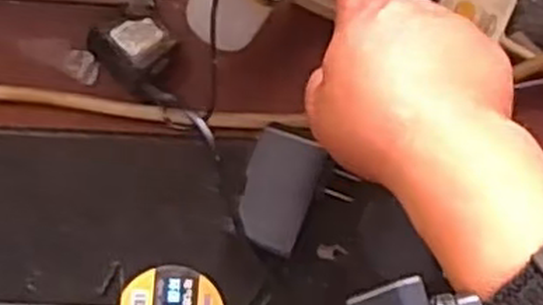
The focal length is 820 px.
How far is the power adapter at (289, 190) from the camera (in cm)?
47.3
